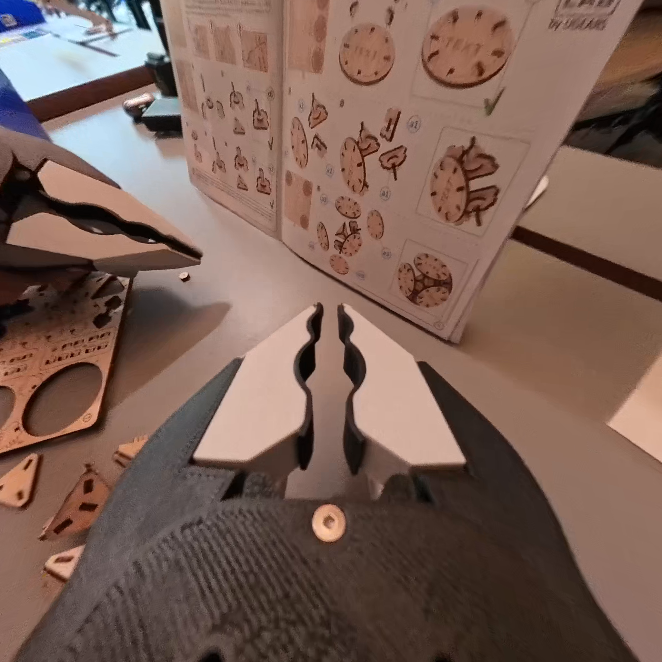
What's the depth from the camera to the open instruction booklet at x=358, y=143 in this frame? 169 millimetres
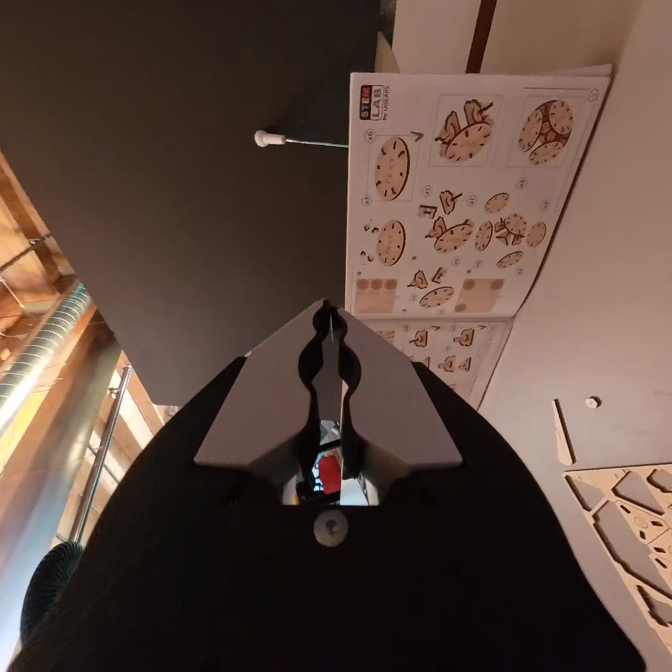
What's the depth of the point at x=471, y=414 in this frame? 77 millimetres
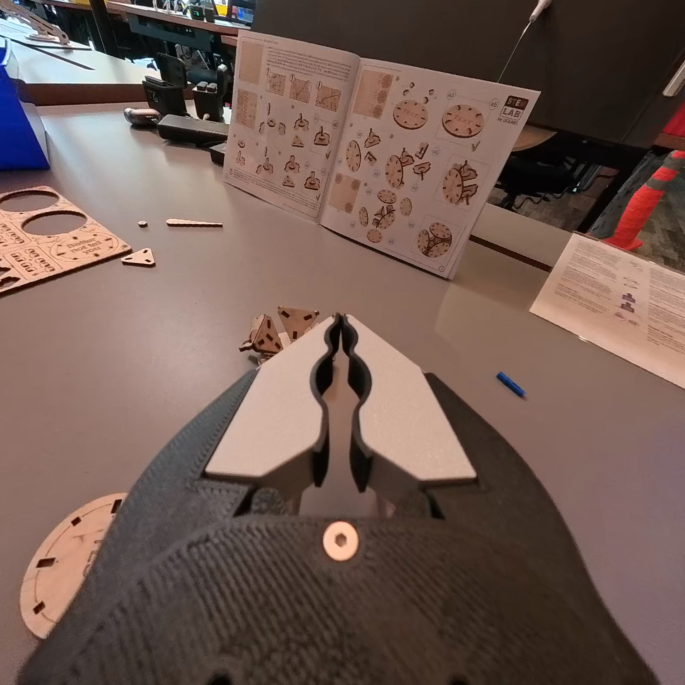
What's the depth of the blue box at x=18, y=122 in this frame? 338 millimetres
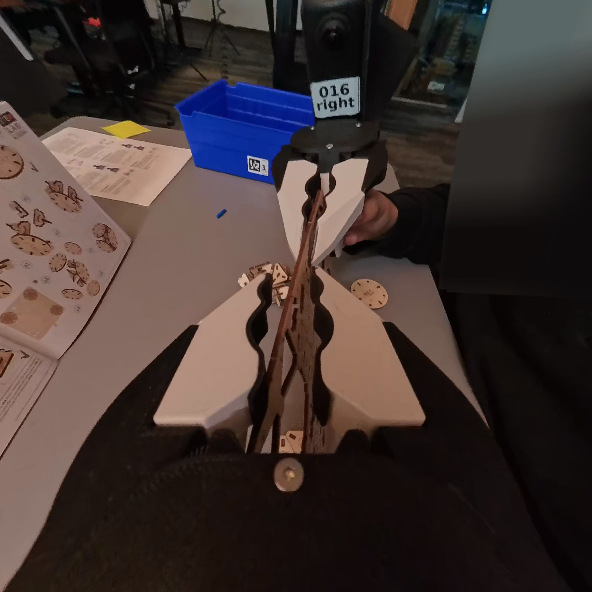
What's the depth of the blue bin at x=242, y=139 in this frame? 454 millimetres
